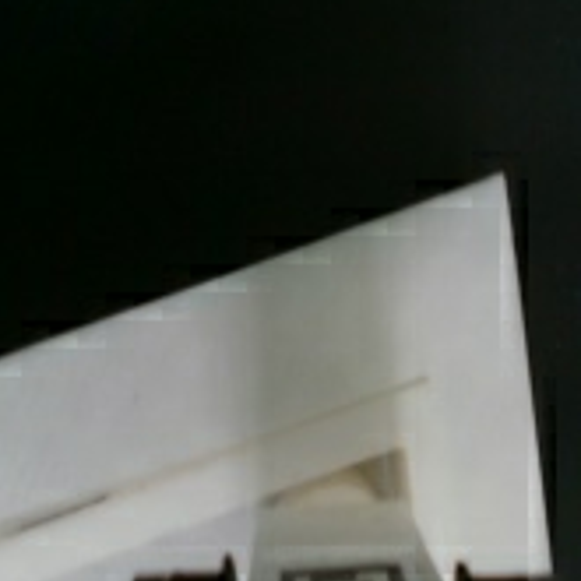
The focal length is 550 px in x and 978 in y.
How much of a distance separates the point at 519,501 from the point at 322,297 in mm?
47

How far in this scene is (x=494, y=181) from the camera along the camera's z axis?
0.11 metres

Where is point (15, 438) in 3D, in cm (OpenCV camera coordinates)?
(-5.7, 1.7, 11.7)

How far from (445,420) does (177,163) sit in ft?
0.24

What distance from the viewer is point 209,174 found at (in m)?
0.14

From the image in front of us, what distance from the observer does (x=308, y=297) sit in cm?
11.4

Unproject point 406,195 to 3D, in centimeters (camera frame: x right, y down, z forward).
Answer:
(2.9, -1.3, 13.9)

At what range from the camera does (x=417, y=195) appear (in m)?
0.14

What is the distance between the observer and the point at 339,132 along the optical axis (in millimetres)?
140

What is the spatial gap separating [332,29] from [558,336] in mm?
71

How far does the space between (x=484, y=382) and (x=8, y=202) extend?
0.12 metres

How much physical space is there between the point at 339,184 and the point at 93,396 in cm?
6.4

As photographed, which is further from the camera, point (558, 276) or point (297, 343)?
point (558, 276)

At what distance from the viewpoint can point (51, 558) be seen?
117 mm

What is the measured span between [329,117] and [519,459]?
0.06 m

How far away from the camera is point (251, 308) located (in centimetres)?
11.4

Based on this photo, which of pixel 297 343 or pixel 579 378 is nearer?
pixel 297 343

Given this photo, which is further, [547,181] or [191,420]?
[547,181]

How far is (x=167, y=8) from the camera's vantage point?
0.14m

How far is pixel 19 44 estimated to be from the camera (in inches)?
5.59

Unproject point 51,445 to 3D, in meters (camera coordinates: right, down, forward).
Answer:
(-0.049, 0.018, 0.116)
